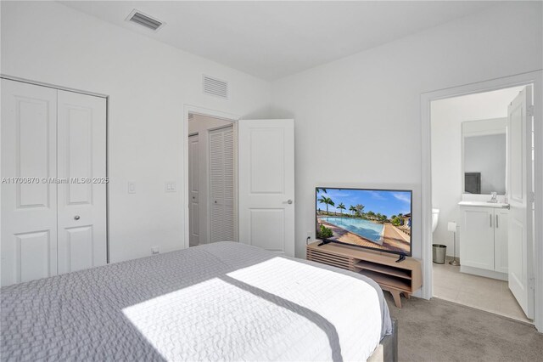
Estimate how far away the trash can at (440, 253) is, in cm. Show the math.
Edge pixels: (439, 243), (439, 264)
Real span ≈ 29.1 cm
Apparent span = 264 - 243 = 21 px
Focal length ≈ 270 px
Depth = focal length · real span / apparent span = 270 · 29.1 / 21 = 374.1 cm
